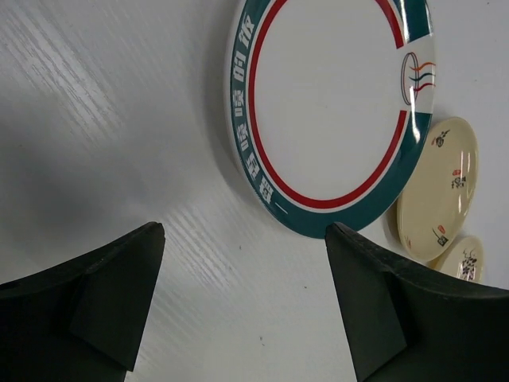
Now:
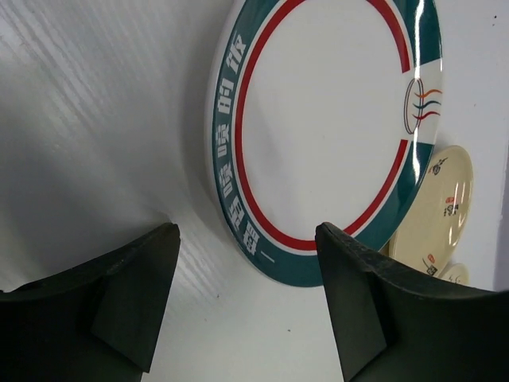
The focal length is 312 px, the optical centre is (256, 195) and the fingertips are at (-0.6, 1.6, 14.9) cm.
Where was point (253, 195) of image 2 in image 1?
[266, 153]
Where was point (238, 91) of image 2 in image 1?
[249, 64]
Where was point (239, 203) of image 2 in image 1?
[255, 159]
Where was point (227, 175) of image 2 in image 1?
[243, 133]
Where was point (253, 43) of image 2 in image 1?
[260, 22]
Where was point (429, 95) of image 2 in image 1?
[423, 68]
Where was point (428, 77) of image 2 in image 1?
[421, 51]
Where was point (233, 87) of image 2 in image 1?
[245, 60]
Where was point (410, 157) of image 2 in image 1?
[410, 127]
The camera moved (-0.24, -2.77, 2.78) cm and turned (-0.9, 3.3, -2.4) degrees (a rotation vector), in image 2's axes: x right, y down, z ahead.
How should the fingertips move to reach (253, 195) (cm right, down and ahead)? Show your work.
Same point in image 1: (266, 153)
Lens distortion: small
With the camera's turn undone = (266, 153) rotated by (0.9, -3.3, 2.4) degrees = (250, 148)
Parallax in y = 148 − 195 = -47 px
Pixels from centre = 148 − 195 = -47 px
Depth = (focal length × move down − pixels from centre × move ahead) / parallax = (312 × (-2.77) − (-47) × 2.78) / (-47) = (-864.24 − (-130.66)) / (-47) = -733.58 / (-47) = 15.6 cm
Right of the camera = (x − centre x) × depth / focal length = (253 − 256) × 15.6 / 312 = -0.1 cm
Down from the camera = (y − centre y) × depth / focal length = (195 − 195) × 15.6 / 312 = 0.0 cm
Offset = (right, down, depth) − fingertips = (-0.1, 0.0, 15.6) − (-0.6, 1.6, 14.9) = (0.5, -1.6, 0.7) cm
Between the fingers? no
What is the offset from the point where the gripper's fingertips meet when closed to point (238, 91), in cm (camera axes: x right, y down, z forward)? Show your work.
Same point in image 1: (249, 64)
Lens distortion: small
With the camera's turn undone = (249, 64) rotated by (0.9, -3.3, 2.4) degrees = (237, 57)
Parallax in y = 57 − 91 = -34 px
Pixels from centre = 57 − 195 = -138 px
Depth = (focal length × move down − pixels from centre × move ahead) / parallax = (312 × (-2.77) − (-138) × 2.78) / (-34) = (-864.24 − (-383.64)) / (-34) = -480.6 / (-34) = 14.1 cm
Right of the camera = (x − centre x) × depth / focal length = (238 − 256) × 14.1 / 312 = -0.8 cm
Down from the camera = (y − centre y) × depth / focal length = (91 − 195) × 14.1 / 312 = -4.7 cm
Offset = (right, down, depth) − fingertips = (-0.8, -4.7, 14.1) − (-0.6, 1.6, 14.9) = (-0.2, -6.3, -0.8) cm
Between the fingers? no
